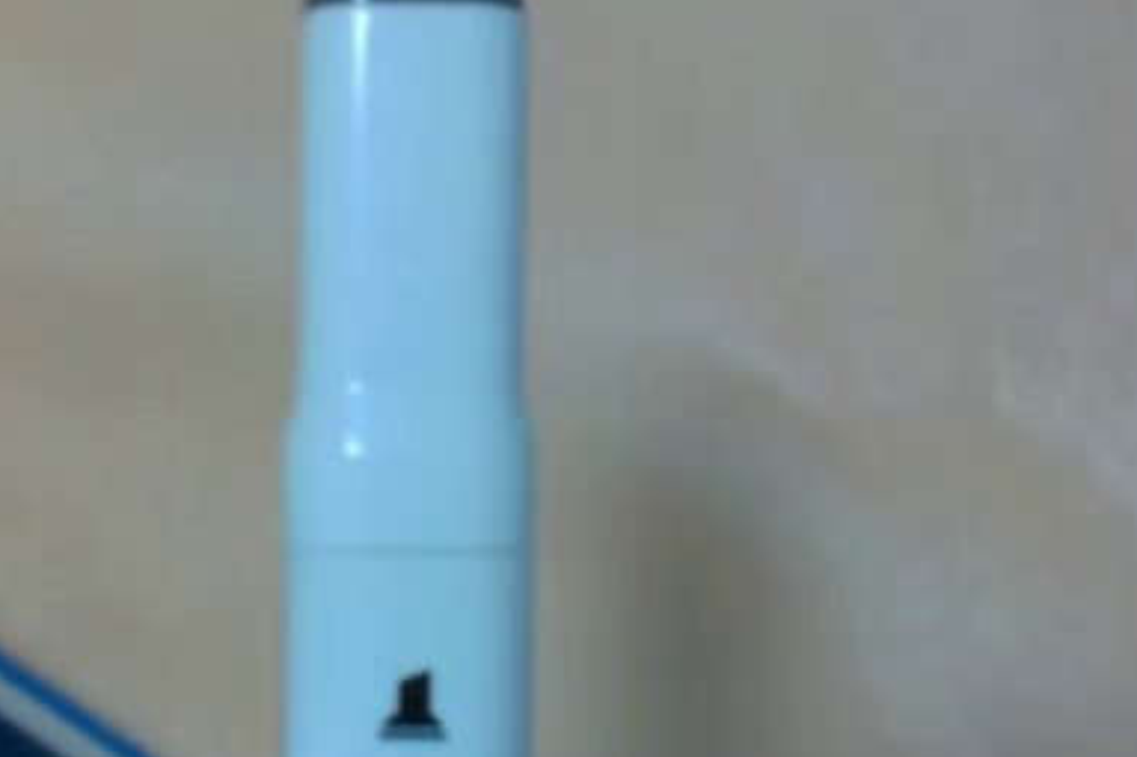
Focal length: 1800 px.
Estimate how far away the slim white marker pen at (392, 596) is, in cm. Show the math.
Real span ≈ 1.4 cm
Endpoints: (290, 595), (530, 598)
Span in the image = √((530 − 290)² + (598 − 595)²) = 240 px
Distance = focal length × real span ÷ span in the image = 1800 × 1.4 ÷ 240 = 10.5 cm
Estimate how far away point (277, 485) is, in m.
0.235
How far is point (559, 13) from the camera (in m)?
0.219
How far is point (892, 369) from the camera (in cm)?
23.1
